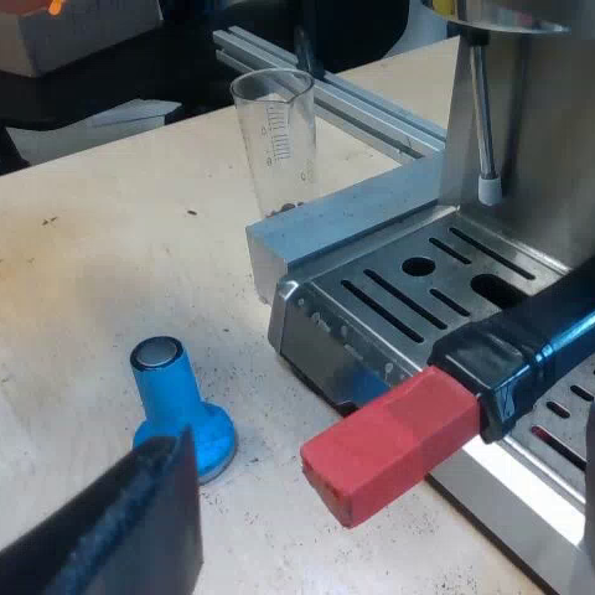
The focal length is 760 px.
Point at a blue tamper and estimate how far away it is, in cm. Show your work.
Pixel: (176, 409)
Endpoints: (131, 355), (213, 478)
Size in pixels = sqrt((213 - 131)^2 + (478 - 355)^2) = 148 px
True size: about 7.4 cm
Distance = focal length * true size / size in pixels = 760 * 7.4 / 148 = 38.0 cm
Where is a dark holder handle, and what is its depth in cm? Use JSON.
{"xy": [572, 310], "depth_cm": 22.7}
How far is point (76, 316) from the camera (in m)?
0.488
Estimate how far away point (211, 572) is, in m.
0.339
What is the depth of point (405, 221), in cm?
46.7
